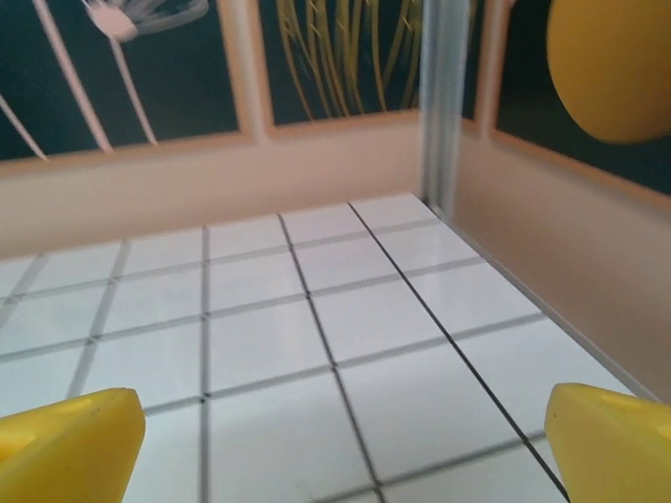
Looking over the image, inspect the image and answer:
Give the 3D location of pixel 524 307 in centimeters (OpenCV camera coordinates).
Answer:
(17.2, 4.7, 37.5)

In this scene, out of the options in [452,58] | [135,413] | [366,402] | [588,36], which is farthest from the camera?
[452,58]

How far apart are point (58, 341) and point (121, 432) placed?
35.6 centimetres

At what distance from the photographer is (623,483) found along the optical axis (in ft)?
0.229

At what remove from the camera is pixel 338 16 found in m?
0.504

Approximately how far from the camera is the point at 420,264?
44.5 cm

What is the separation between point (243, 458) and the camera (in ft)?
0.867

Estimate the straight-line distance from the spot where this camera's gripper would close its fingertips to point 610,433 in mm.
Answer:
51

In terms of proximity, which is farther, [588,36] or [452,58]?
[452,58]

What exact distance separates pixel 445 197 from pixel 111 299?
46.2 cm

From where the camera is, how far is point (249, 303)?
40.4 centimetres

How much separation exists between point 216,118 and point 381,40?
0.234 m

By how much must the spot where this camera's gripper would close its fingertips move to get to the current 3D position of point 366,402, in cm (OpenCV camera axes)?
(2.0, 7.1, 20.3)

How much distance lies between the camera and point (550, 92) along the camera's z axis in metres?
0.406

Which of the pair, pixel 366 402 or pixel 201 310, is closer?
pixel 366 402

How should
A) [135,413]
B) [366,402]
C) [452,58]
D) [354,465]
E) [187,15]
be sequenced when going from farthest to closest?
[452,58], [187,15], [366,402], [354,465], [135,413]

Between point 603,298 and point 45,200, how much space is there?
629 millimetres

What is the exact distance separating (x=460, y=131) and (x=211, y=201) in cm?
35.7

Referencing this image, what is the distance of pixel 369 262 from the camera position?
455 mm

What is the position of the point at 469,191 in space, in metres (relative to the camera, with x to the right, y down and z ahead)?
(0.187, -0.090, 0.577)

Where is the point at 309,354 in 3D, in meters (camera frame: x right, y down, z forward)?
(-0.021, 0.081, 0.341)

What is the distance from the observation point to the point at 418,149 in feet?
2.012

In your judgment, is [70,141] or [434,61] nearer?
[70,141]

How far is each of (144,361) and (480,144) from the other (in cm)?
45.8

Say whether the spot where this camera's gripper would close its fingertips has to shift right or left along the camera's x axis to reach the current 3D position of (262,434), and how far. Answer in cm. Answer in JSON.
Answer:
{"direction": "left", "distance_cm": 5.1}

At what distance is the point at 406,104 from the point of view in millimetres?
578

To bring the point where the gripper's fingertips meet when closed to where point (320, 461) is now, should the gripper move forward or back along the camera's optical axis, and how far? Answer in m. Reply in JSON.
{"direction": "forward", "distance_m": 0.167}
